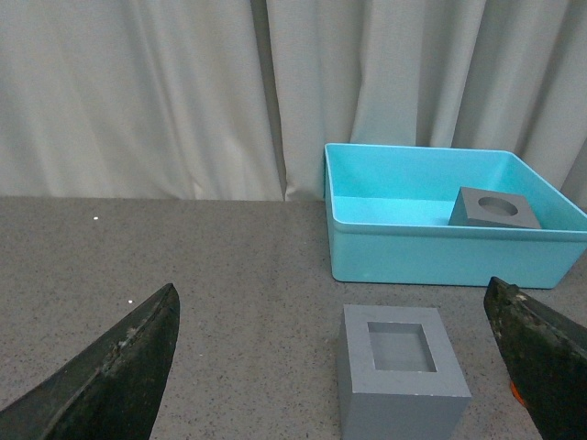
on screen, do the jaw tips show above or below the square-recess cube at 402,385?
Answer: above
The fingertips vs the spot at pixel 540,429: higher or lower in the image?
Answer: higher
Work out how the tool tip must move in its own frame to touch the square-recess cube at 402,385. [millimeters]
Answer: 75mm right / 182mm down / 103mm forward
